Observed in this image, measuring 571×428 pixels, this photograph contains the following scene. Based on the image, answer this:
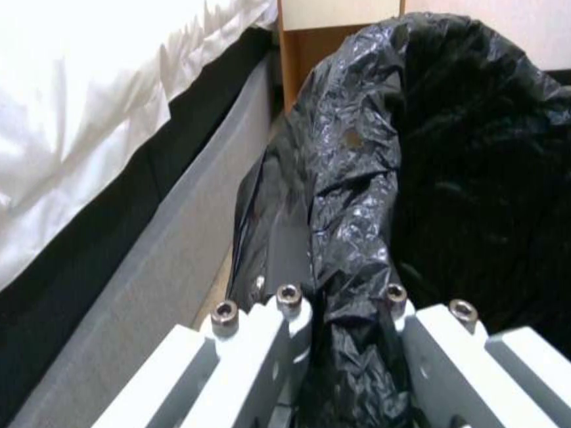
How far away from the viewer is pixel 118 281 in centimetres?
45.5

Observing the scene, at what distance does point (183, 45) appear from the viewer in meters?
0.518

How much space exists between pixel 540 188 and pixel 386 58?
0.132 m

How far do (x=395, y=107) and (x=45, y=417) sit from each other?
1.366ft

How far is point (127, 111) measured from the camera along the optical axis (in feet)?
1.293

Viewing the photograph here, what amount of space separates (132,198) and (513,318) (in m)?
0.489

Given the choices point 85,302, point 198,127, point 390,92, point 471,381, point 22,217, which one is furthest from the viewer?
point 198,127

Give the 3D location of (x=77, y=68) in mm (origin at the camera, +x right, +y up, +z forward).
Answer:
(-209, 110, 326)

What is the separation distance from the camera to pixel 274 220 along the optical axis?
12.6cm

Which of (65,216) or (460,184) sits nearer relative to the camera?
(460,184)

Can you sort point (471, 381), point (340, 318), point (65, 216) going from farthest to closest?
1. point (65, 216)
2. point (340, 318)
3. point (471, 381)

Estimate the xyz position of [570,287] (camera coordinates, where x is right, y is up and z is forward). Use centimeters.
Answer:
(18.1, -3.5, 19.9)

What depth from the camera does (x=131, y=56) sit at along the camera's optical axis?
384mm

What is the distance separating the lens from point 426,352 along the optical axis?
3.11 inches

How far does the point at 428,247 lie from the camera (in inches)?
8.48

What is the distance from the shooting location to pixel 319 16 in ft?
3.412

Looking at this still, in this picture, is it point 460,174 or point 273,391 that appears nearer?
point 273,391

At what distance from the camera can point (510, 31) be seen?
3.967 ft

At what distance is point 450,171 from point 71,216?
1.214ft

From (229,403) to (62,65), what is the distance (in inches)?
13.77

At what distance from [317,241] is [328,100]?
0.152ft

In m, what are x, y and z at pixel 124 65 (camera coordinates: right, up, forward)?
(-0.186, 0.129, 0.375)

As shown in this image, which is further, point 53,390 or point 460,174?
point 53,390
